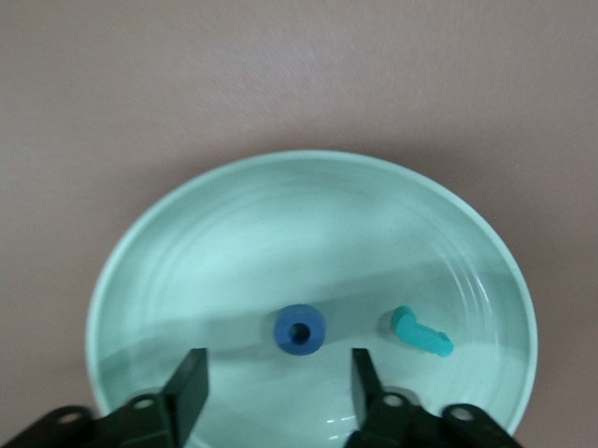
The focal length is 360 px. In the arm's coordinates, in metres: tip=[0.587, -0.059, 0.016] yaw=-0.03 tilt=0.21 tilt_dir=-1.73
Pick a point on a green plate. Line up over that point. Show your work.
Green plate: at (168, 243)
Spot straight below the gripper: (281, 350)
Error right in the picture: about -0.048 m
Error up in the picture: about 0.055 m
Picture right, in the arm's axes = (cos(yaw), sin(yaw)) = (cos(-0.03), sin(-0.03)) = (1.000, -0.030)
Picture up, in the arm's axes = (-sin(yaw), cos(yaw)) = (0.030, 1.000)
Move = error right * picture right + error up * picture up = -0.048 * (1.000, -0.030) + 0.055 * (0.030, 1.000) = (-0.046, 0.056) m
Target = tip + move = (0.587, -0.059) + (-0.046, 0.056) = (0.541, -0.003) m
Length of the move = sqrt((-0.046)^2 + 0.056^2) = 0.072 m
Lined up to begin with (within 0.02 m)? 0.072 >= 0.02, so no
